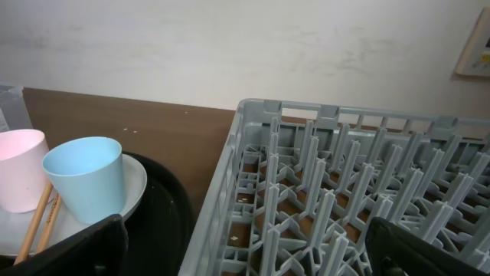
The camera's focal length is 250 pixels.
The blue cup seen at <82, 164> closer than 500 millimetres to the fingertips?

Yes.

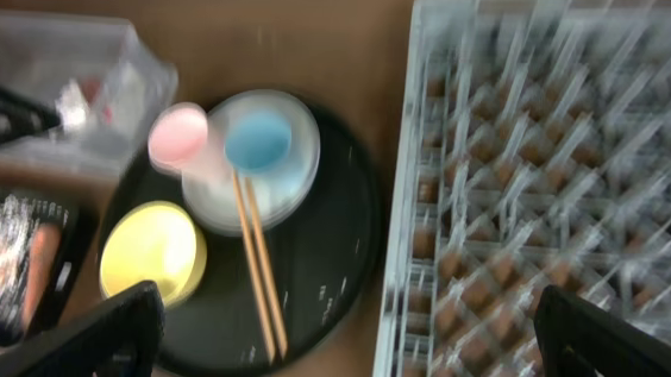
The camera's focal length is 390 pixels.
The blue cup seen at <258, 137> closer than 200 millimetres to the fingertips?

No.

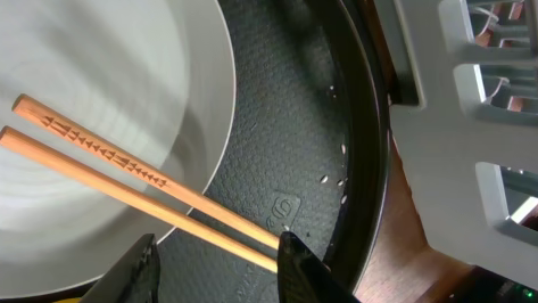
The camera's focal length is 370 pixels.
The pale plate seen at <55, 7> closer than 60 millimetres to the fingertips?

No.

